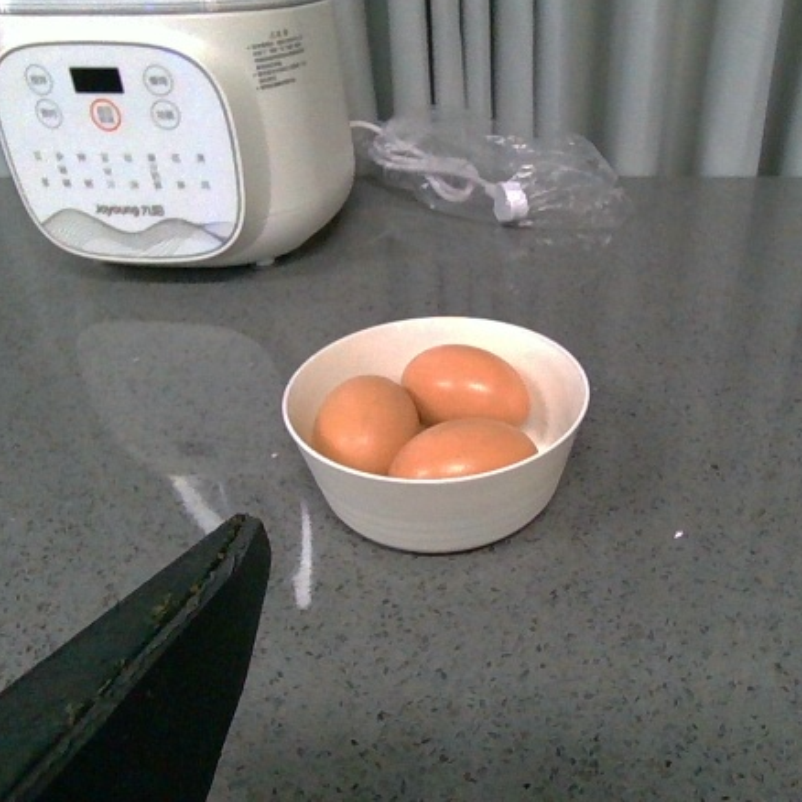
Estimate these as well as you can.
The bowl at (464, 513) is the target. Which way does the small display at (90, 79) have to move in the image to reach it, right or left?
A) left
B) right
B)
In comparison with the egg at (467, 445), is the white appliance at (167, 86) positioned left or right in the photo?
A) left
B) right
A)
With respect to the picture, does the egg at (467, 445) head down or up to reach the white appliance at (167, 86)?
A) up
B) down
A)
In the image, should the small display at (90, 79) move up or down to reach the egg at (467, 445)?
A) up
B) down
B)
